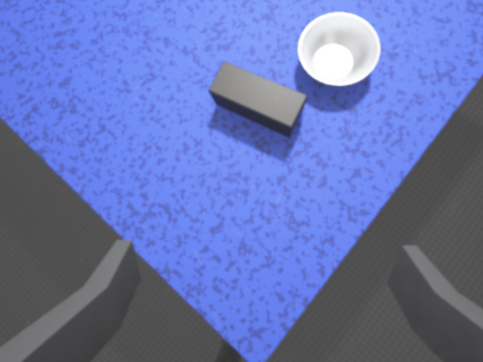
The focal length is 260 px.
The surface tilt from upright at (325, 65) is 90 degrees.
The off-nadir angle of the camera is 9 degrees.
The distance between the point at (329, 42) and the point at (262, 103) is 0.158 m.
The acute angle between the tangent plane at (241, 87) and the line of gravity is 90 degrees.
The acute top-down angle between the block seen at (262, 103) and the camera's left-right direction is 27 degrees.
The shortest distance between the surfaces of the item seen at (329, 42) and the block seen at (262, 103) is 0.032 m.
